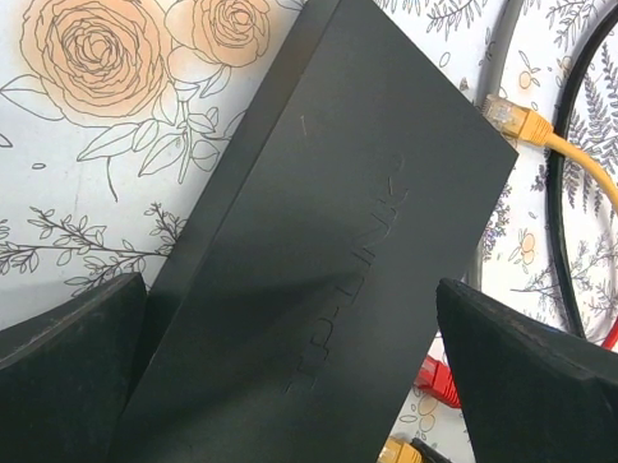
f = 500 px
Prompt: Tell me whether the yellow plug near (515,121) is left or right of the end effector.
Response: Looks like right.

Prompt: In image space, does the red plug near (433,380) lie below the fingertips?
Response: Yes.

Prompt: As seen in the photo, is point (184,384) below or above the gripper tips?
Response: Point (184,384) appears below the gripper tips in the photo.

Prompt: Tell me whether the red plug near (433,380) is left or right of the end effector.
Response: Looks like right.

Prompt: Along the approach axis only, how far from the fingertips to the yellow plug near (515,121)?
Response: Estimated 0.09 meters.

